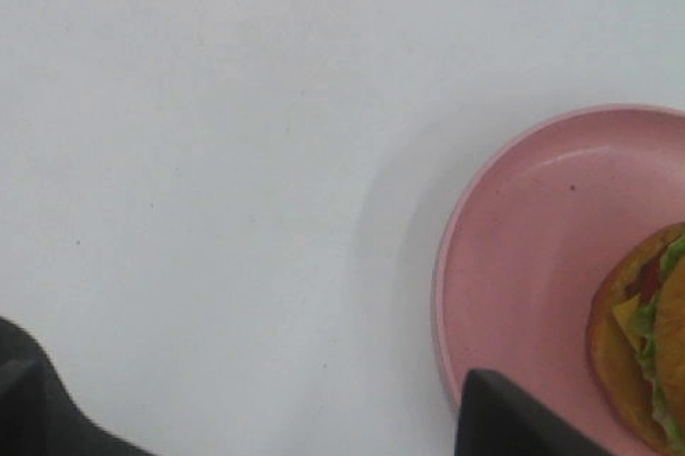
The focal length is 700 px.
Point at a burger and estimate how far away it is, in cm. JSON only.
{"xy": [668, 349], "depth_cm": 26.1}
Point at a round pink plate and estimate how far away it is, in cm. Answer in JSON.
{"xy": [514, 244], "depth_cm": 33.4}
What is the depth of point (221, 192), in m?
0.342
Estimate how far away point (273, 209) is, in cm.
34.1
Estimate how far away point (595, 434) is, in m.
0.313
